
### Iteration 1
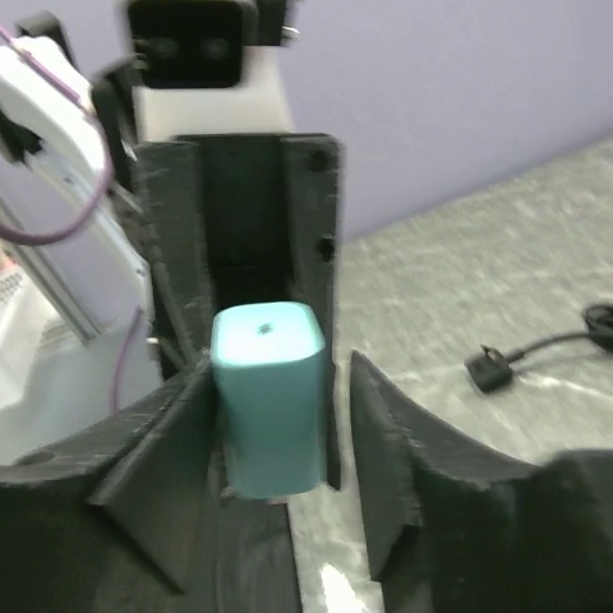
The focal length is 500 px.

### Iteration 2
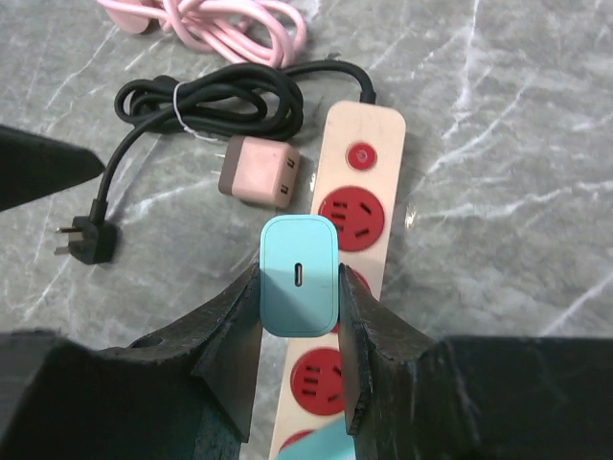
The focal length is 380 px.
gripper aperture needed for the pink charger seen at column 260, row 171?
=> about 49 mm
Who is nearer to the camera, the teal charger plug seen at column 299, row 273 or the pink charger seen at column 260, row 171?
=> the teal charger plug
